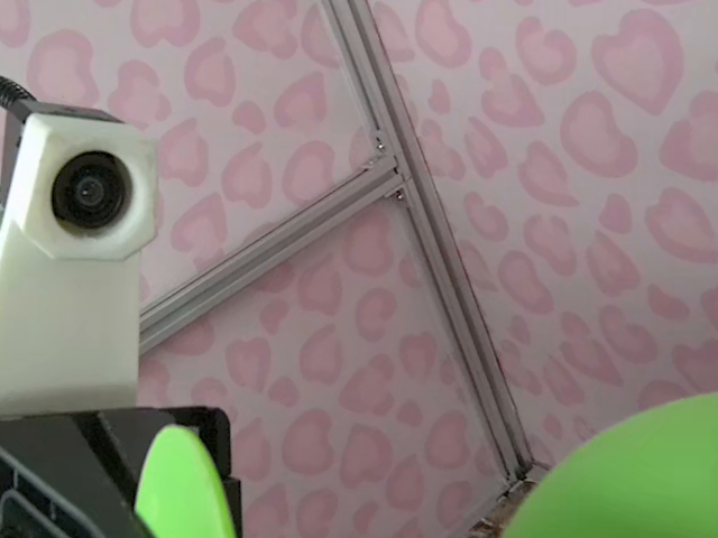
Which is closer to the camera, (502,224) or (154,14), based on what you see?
(154,14)

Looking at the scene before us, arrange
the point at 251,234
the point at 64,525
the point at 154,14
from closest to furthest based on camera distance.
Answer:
the point at 64,525
the point at 154,14
the point at 251,234

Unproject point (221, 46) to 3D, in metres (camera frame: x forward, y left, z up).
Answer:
(0.752, 0.144, 0.214)

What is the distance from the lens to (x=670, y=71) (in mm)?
590

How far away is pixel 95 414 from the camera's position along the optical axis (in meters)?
0.185

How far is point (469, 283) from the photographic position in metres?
0.912

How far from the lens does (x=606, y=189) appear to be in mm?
691

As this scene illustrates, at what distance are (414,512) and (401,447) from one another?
3.26 inches

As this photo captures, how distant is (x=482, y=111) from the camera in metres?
0.754

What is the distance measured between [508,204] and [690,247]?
0.608 feet

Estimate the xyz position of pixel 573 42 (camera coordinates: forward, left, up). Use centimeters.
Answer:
(63.9, -16.7, 17.3)

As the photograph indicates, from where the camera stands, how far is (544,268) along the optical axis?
80.1 centimetres

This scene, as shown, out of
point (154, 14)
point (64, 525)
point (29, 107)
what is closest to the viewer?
point (64, 525)

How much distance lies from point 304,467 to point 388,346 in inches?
6.44

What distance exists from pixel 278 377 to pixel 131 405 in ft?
2.086

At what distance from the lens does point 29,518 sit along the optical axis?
16.4cm

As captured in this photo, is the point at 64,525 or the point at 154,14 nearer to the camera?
the point at 64,525

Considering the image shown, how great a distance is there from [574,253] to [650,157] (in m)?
0.138

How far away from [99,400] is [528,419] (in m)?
0.822

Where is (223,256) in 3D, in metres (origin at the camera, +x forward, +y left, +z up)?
(0.781, 0.147, 0.013)

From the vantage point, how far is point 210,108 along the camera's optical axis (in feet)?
2.470

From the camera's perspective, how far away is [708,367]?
2.306 feet
